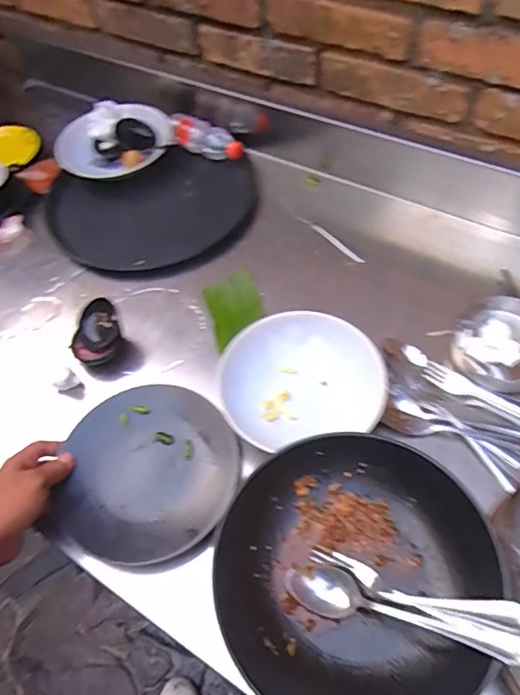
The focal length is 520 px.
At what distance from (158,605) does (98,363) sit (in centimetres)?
30.3

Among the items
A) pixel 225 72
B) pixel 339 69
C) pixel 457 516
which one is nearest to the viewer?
pixel 457 516

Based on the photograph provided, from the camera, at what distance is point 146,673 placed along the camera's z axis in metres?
1.19

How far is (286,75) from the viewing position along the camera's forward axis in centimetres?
75.2

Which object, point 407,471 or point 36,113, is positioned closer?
point 407,471

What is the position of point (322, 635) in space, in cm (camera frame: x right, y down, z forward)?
(5.4, 25.1, 45.1)

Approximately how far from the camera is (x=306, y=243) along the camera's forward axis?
0.76 meters

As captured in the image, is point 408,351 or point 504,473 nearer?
point 504,473

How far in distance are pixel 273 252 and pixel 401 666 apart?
53.1cm

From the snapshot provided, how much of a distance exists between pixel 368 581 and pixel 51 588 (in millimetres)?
1127

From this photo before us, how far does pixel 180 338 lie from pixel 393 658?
1.442ft

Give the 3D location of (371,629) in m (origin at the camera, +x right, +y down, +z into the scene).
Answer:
(0.097, 0.245, 0.451)

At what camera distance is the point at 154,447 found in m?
0.60

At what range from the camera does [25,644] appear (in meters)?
1.25

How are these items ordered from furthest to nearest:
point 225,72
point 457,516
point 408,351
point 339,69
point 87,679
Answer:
point 87,679
point 225,72
point 339,69
point 408,351
point 457,516

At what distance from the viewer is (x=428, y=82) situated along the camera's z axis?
0.66 meters

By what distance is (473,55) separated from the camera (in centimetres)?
60.7

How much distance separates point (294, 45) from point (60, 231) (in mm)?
447

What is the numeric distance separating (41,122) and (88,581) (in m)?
1.07

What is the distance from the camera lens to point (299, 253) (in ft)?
2.48

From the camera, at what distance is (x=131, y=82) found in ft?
3.23

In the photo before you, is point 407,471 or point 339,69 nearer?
point 407,471

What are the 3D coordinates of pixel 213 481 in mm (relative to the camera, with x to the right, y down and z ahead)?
(-50, 146, 566)
